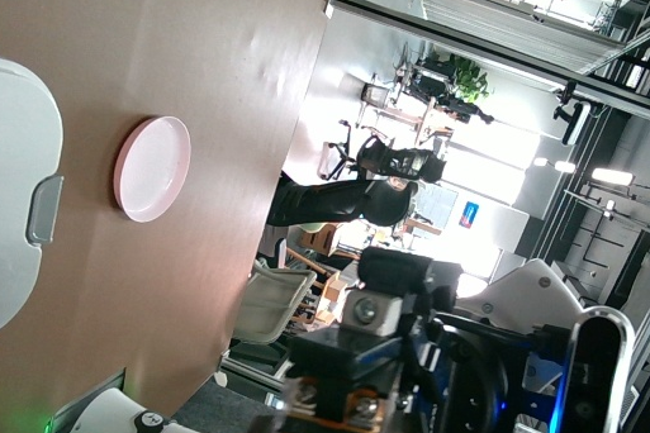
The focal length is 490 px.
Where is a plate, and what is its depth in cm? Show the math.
Pixel: (152, 166)
Edges: (134, 219), (168, 117)
Span in the image = sqrt((168 - 134)^2 + (219 - 117)^2) = 108 px
Actual span: about 18.4 cm
Depth = focal length * actual span / span in the image = 490 * 18.4 / 108 = 83.5 cm
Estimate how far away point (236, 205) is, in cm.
128.0
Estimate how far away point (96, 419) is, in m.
0.90
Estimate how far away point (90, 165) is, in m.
0.70
